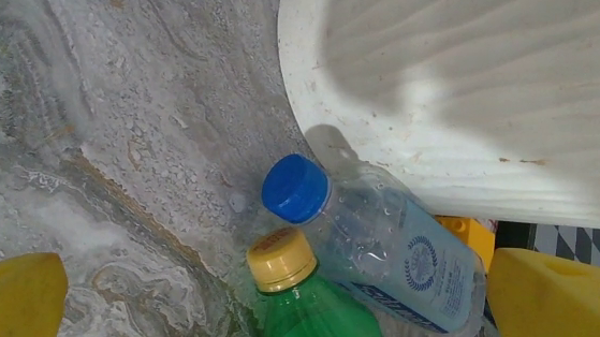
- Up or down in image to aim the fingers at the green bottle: Down.
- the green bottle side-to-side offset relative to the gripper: Right: 0.021 m.
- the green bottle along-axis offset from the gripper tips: 0.060 m.
